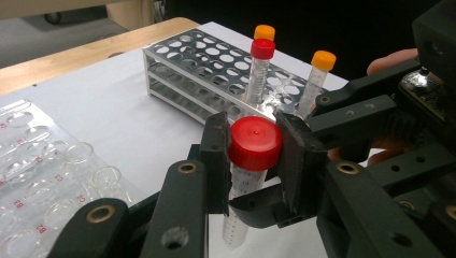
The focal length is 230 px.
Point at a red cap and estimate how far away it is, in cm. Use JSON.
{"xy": [255, 146], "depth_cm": 8.5}
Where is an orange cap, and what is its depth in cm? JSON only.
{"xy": [324, 59], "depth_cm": 22.2}
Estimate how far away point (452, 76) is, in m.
0.103
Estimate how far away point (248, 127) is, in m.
0.093
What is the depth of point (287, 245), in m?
0.217
